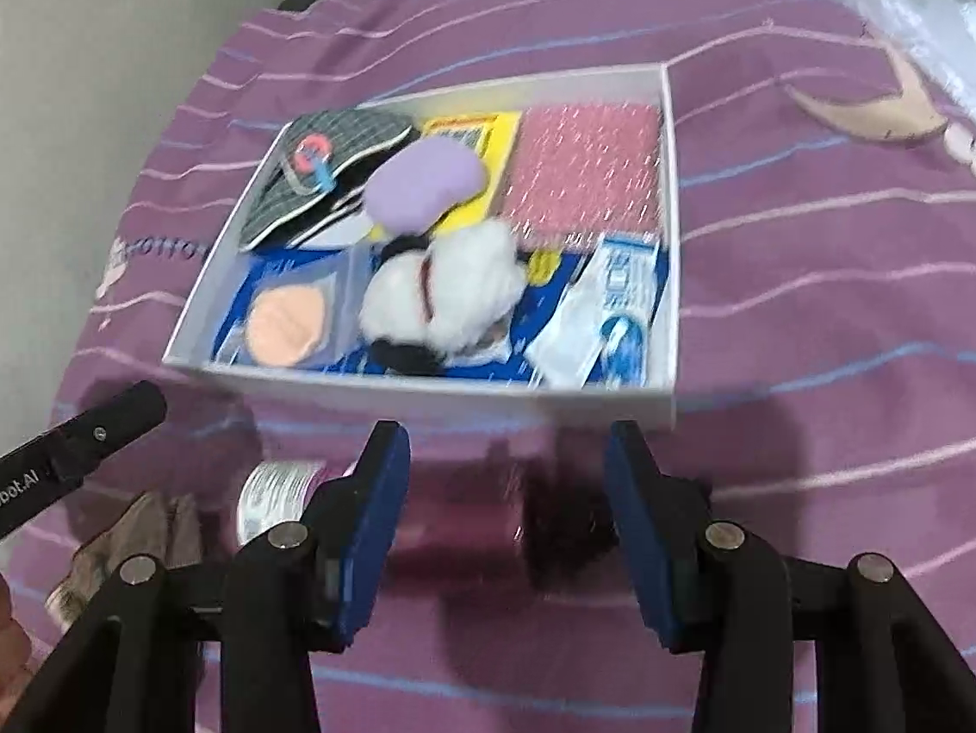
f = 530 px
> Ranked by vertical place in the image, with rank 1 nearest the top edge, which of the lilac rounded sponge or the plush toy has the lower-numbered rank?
The lilac rounded sponge.
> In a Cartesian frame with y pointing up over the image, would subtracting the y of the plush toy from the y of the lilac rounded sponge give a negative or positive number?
Positive.
